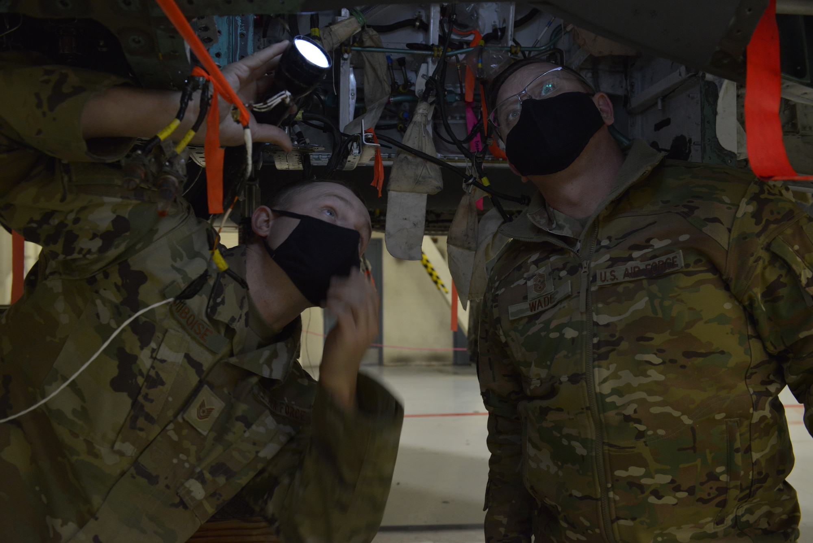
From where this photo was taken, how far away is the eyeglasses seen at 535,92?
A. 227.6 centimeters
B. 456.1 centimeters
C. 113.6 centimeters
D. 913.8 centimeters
C
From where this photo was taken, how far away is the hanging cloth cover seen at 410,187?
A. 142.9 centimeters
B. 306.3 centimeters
A
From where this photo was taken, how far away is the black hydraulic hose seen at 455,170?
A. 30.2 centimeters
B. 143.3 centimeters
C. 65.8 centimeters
B
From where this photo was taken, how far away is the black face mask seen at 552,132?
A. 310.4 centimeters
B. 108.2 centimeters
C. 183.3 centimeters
B
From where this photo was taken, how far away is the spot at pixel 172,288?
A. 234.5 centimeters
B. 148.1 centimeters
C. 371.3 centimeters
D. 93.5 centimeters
D
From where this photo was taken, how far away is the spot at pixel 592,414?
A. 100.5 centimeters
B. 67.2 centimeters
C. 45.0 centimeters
A
